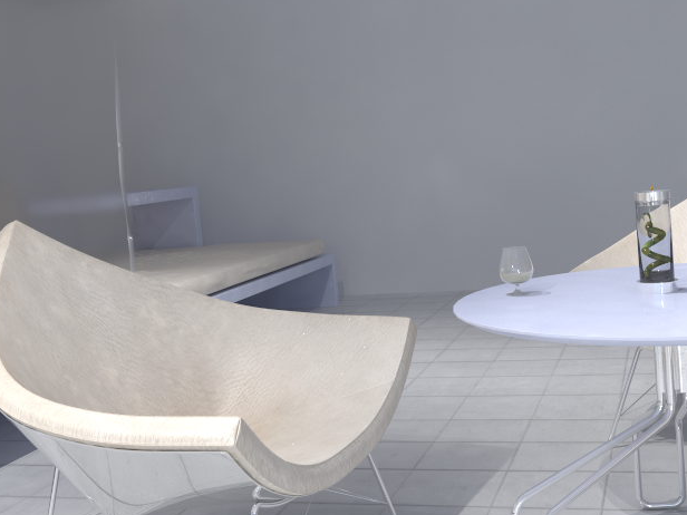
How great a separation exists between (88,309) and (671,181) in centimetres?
412

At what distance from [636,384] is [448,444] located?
33.0 inches

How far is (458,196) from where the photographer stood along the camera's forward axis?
5.79 metres

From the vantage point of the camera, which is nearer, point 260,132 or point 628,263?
point 628,263

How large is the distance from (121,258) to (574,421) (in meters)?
1.74

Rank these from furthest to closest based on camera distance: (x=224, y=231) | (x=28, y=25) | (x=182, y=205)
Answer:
1. (x=224, y=231)
2. (x=182, y=205)
3. (x=28, y=25)

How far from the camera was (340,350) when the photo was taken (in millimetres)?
2179

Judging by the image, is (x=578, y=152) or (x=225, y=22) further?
(x=225, y=22)

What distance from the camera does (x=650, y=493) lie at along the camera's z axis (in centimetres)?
228

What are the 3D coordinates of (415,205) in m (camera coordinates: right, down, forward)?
(0.43, -0.31, 5.88)

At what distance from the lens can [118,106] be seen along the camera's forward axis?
355 centimetres

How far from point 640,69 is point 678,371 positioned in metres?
3.96

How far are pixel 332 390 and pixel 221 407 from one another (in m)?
0.25

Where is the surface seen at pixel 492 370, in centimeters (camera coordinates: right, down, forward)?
(55, 42, 368)

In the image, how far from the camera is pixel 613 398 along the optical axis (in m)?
3.13

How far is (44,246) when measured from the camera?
6.76ft

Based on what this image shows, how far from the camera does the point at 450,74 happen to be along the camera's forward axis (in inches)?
225

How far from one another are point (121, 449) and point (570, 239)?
448 centimetres

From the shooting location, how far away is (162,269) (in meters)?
4.55

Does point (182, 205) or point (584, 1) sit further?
point (182, 205)

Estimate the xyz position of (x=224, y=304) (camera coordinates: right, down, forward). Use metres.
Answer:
(-0.27, 0.11, 2.29)

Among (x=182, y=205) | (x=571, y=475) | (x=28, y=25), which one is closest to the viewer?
(x=571, y=475)

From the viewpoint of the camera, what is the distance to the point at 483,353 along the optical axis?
399 cm
